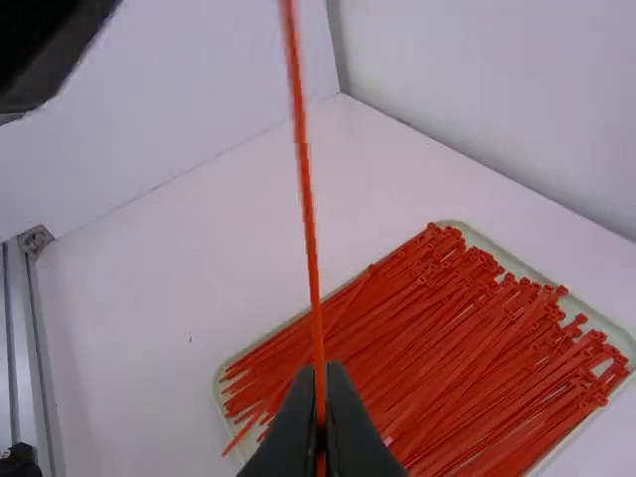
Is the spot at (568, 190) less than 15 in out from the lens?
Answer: no
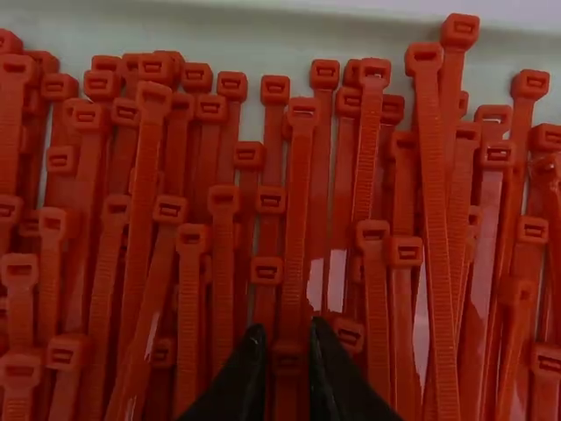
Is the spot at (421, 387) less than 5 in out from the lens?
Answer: yes
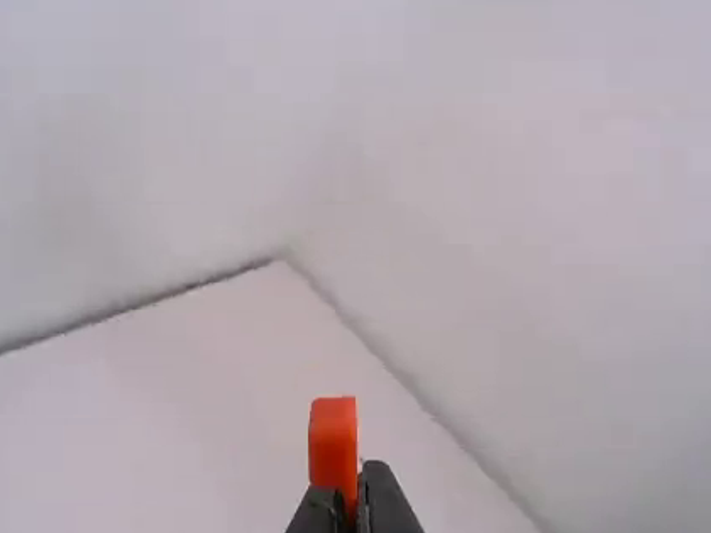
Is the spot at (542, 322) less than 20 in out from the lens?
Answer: no
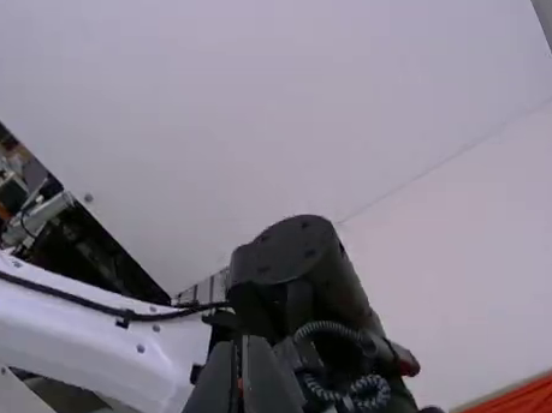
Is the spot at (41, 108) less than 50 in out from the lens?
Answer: yes
